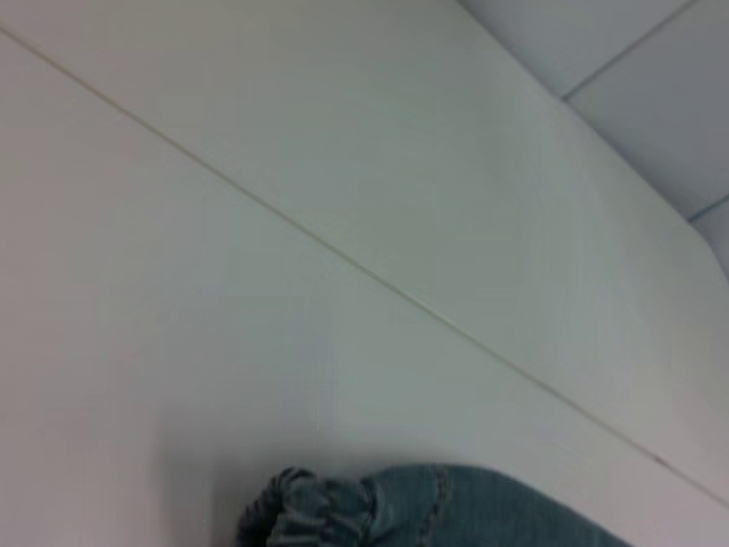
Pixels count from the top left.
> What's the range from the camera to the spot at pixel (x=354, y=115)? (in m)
0.498 metres.
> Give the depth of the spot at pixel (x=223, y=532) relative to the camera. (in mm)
247 millimetres.
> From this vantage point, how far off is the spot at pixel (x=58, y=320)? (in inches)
9.6 inches.
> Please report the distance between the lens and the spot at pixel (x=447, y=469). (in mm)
331 millimetres.
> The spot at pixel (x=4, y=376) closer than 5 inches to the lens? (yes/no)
No.
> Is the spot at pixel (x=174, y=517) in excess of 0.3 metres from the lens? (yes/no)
No.
